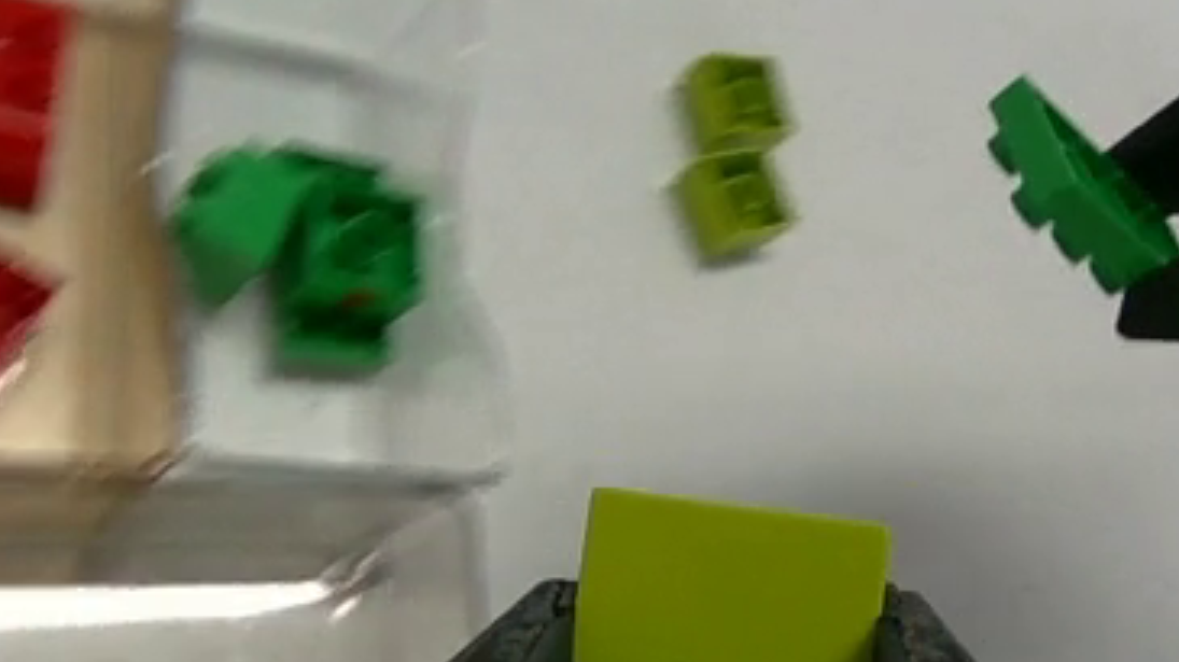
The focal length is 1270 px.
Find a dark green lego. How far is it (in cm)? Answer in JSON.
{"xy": [1106, 221], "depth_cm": 25.6}
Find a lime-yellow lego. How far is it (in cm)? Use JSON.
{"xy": [705, 592], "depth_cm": 13.1}
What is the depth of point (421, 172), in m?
0.403
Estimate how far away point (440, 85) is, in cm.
40.4
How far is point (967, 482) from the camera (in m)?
0.513
